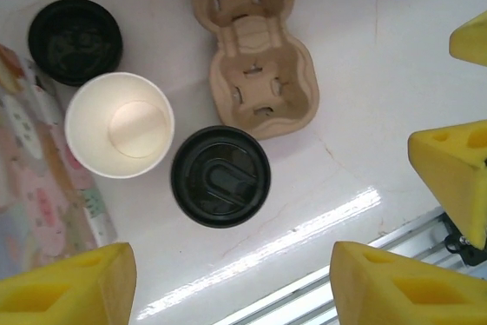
Scanning the photo from its right edge to its left, does the centre come after or before the loose black lid near (75, 42)? before
If you packed items into a bag while scanning the picture left to right, would the open brown cup near (120, 124) go in after the takeout coffee near (220, 175)? no
Answer true or false: the loose black lid near (75, 42) is to the left of the pulp cup carrier near (253, 38). true
Which way should the gripper drift, right or left, to steer clear of the open brown cup near (120, 124)? right
Once the picture is rotated 180 degrees, which would have the smaller top-origin y pixel value, the loose black lid near (75, 42) or the takeout coffee near (220, 175)? the takeout coffee
